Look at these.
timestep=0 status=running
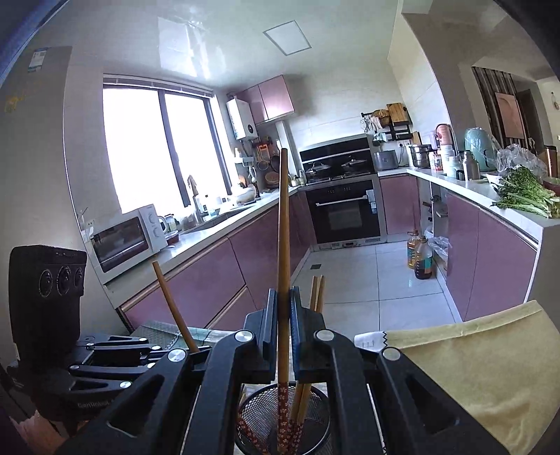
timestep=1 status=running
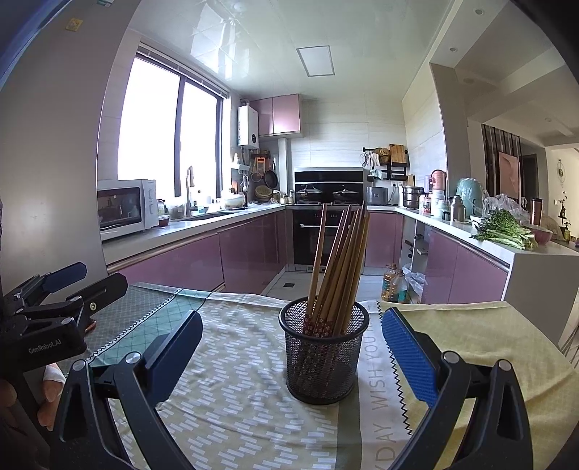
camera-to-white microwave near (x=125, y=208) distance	0.75 meters
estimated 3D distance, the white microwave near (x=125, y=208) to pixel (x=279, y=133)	2.25 meters
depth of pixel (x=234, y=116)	2.20 meters
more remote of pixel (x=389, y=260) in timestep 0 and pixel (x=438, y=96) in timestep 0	pixel (x=389, y=260) in timestep 0
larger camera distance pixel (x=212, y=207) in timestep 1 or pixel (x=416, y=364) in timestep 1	pixel (x=212, y=207) in timestep 1
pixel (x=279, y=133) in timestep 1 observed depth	2.51 meters
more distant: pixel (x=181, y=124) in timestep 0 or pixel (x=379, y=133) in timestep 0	pixel (x=379, y=133) in timestep 0
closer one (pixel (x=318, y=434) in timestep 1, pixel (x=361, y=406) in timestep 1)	pixel (x=318, y=434) in timestep 1
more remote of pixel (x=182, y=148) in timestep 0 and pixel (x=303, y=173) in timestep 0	pixel (x=303, y=173) in timestep 0
